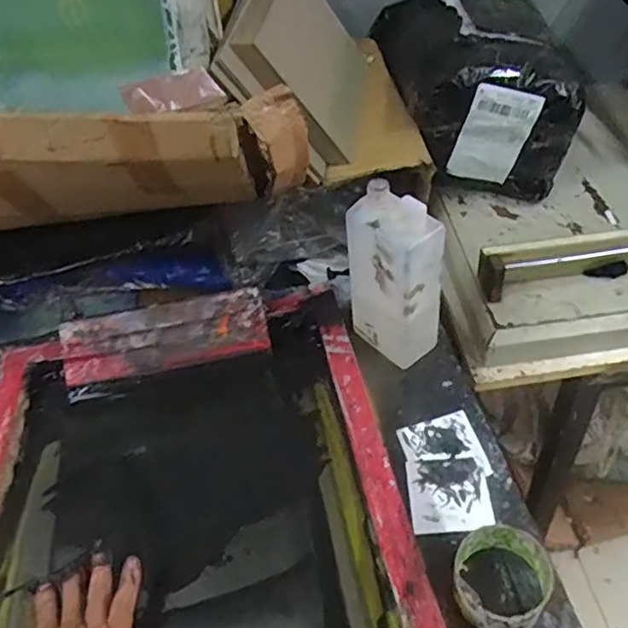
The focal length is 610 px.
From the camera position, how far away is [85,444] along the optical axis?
2.236 feet

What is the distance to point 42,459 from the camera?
0.67m

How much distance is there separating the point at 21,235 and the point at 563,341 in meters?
0.76

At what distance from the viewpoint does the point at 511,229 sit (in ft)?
2.96

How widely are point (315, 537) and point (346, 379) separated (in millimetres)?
174

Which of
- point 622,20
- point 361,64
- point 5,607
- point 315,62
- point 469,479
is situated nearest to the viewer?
point 5,607

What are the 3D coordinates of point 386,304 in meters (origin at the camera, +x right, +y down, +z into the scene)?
(0.081, -0.011, 0.679)

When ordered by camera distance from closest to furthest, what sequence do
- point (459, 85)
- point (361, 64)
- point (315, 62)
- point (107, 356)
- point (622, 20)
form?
1. point (107, 356)
2. point (459, 85)
3. point (315, 62)
4. point (361, 64)
5. point (622, 20)

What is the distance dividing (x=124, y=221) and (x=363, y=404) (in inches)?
20.42

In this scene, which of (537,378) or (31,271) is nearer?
(537,378)

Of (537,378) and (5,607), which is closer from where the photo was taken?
(5,607)

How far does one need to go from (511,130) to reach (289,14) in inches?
13.93

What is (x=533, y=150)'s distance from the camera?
894mm

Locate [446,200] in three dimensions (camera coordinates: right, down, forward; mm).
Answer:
(213, -182, 963)

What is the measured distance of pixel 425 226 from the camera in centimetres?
59.9

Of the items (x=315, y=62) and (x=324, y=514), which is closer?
(x=324, y=514)

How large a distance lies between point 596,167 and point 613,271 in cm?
27.3

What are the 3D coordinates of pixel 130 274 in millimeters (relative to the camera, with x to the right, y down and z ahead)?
(-314, -68, 1061)

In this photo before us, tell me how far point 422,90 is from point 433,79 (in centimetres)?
2.4

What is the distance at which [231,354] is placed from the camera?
28.76 inches

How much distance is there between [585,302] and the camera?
0.80m

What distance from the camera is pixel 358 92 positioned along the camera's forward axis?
0.98 m

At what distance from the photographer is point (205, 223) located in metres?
1.01
